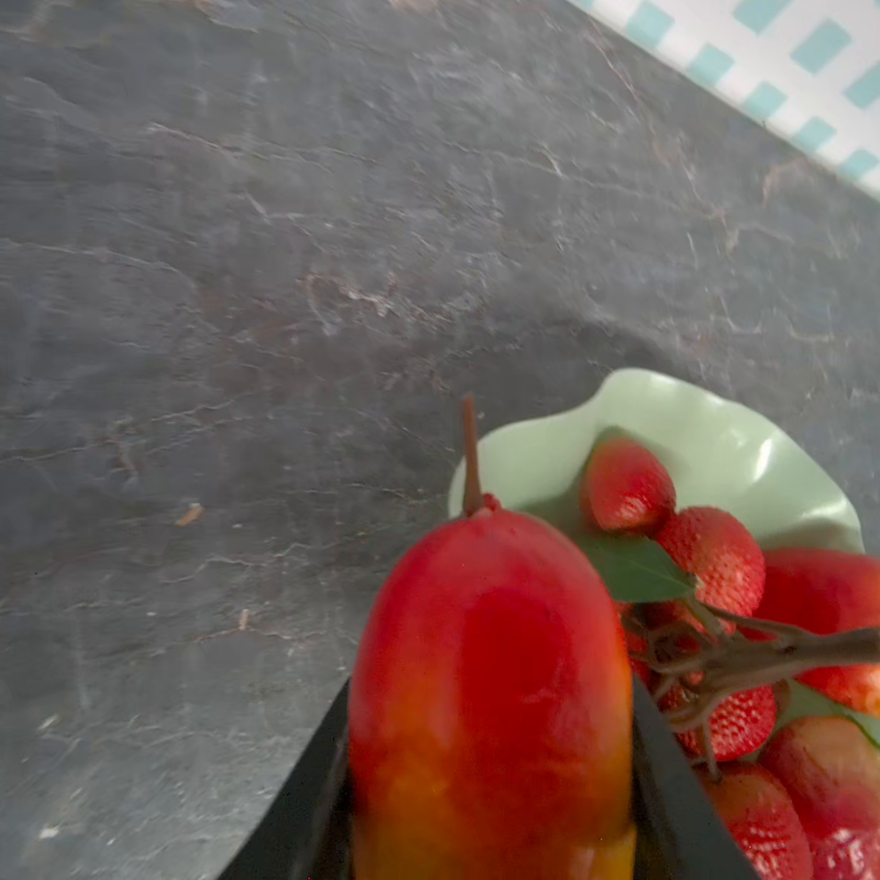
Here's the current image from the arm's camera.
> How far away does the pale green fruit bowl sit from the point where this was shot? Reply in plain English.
The depth is 218 millimetres.
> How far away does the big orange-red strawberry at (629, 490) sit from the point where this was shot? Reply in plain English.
The depth is 177 millimetres.
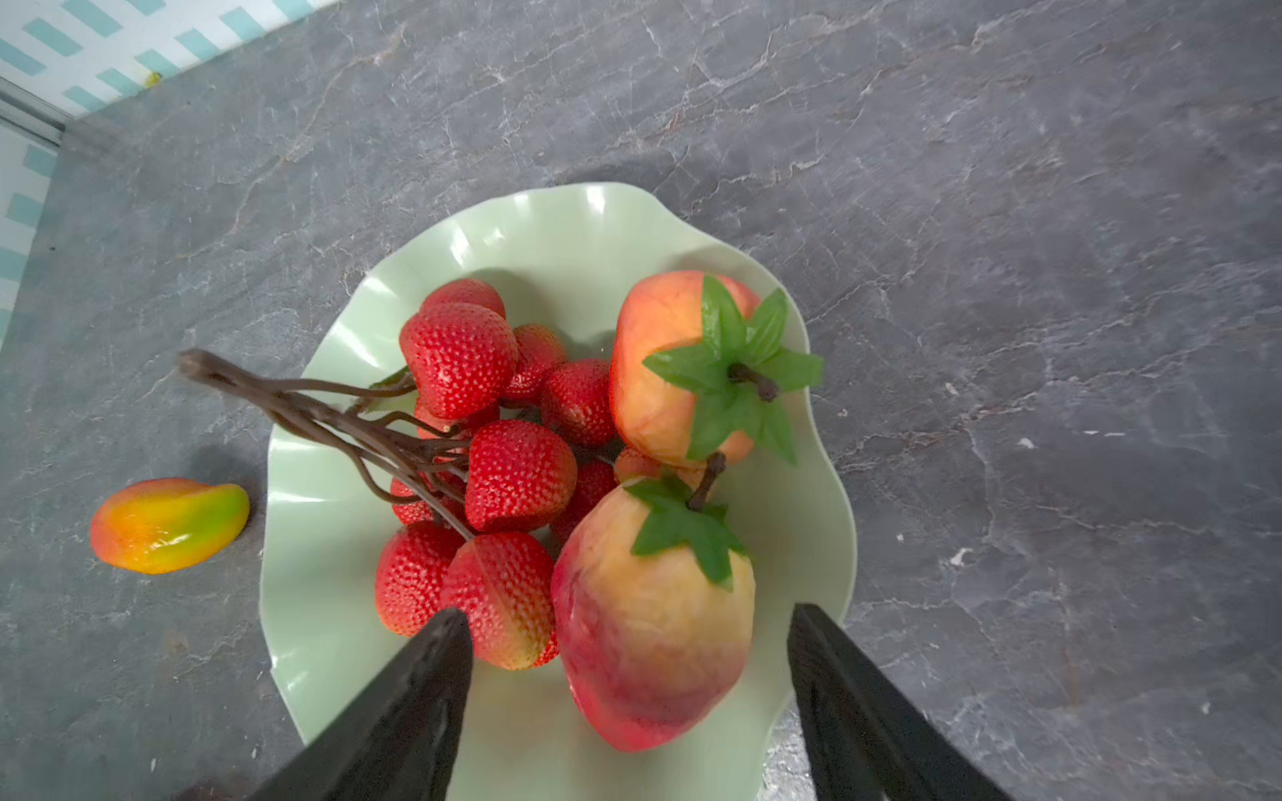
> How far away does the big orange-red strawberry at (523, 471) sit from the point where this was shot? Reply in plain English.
The depth is 148 millimetres.
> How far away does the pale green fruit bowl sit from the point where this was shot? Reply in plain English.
The depth is 187 millimetres.
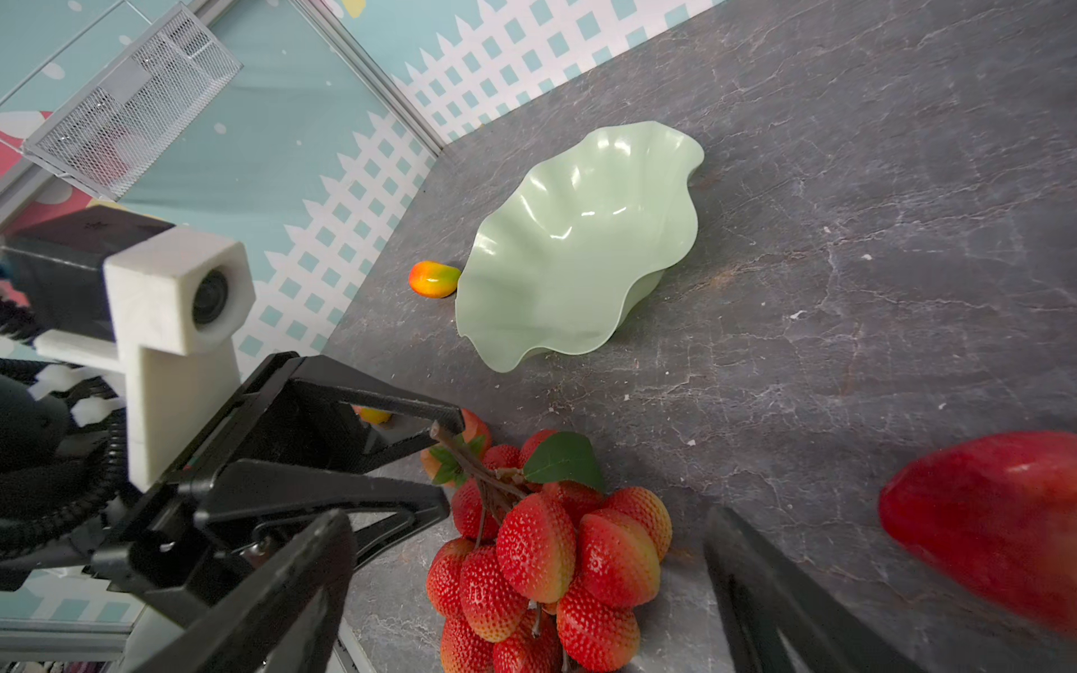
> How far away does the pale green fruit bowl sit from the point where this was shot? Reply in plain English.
The depth is 376 millimetres.
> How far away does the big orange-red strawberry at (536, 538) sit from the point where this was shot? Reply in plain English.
The depth is 161 millimetres.
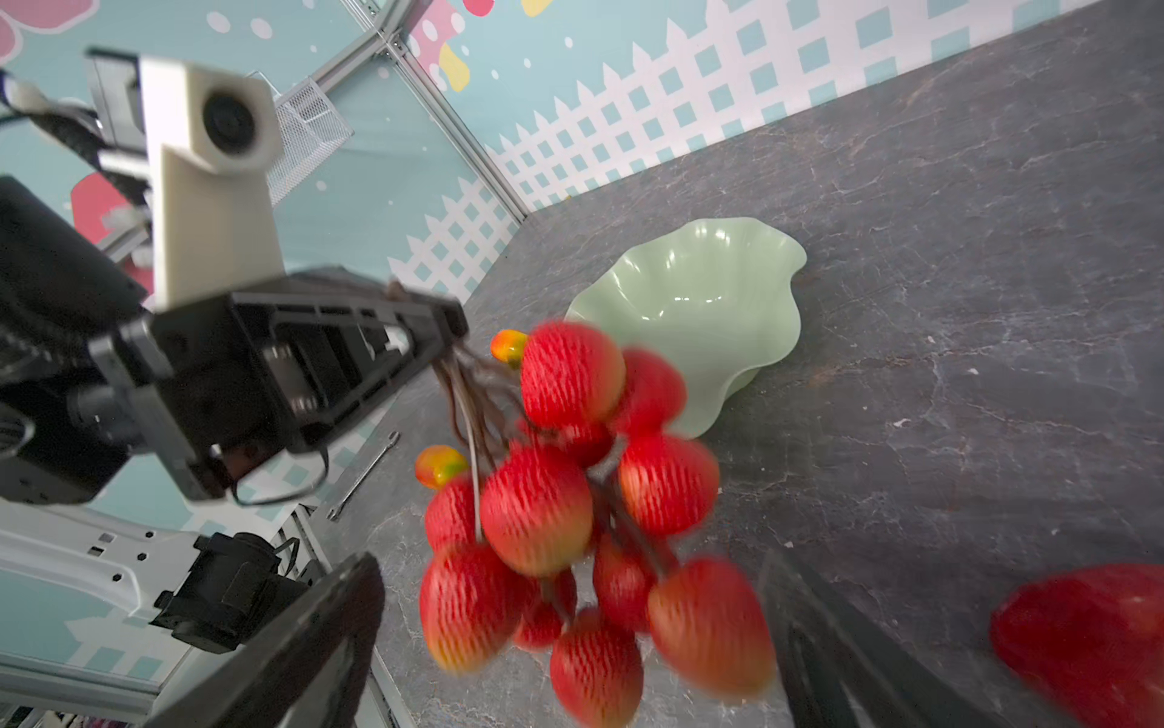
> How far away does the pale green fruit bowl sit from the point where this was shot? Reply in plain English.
The depth is 400 millimetres.
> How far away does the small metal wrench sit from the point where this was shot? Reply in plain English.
The depth is 644 millimetres.
